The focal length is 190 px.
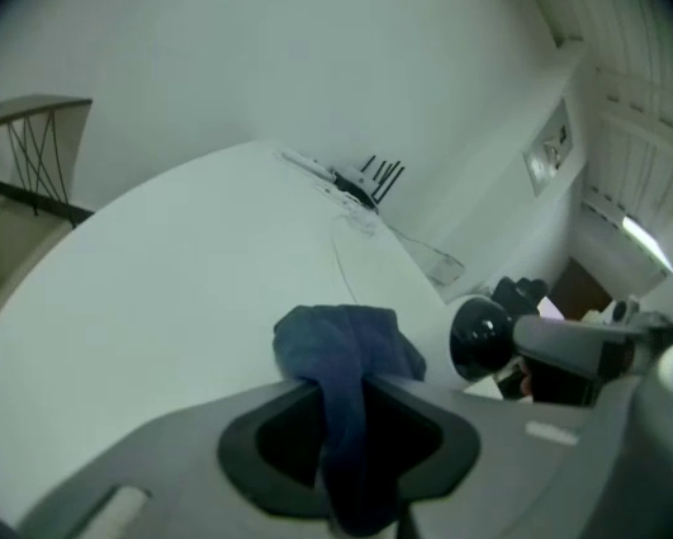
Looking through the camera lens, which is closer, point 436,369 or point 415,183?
point 436,369

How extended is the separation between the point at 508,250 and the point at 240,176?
1878mm

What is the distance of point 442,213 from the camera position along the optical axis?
1.058m

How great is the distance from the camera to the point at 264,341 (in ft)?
0.439

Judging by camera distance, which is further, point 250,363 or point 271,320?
point 271,320

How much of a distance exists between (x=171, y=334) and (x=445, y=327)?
196 mm

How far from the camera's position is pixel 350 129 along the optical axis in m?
0.792

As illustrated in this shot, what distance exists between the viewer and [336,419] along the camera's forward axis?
0.090 meters

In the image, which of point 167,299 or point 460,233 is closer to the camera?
point 167,299

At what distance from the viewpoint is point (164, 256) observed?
0.128 metres

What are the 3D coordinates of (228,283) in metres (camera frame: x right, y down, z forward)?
(-0.093, 0.011, 0.152)

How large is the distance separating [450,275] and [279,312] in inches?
55.97

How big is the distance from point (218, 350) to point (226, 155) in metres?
0.461

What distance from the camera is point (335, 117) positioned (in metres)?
0.745

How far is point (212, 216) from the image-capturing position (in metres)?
0.201

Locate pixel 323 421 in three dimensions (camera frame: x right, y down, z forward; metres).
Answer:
(-0.007, 0.086, 0.090)

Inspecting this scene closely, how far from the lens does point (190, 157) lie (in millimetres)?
690
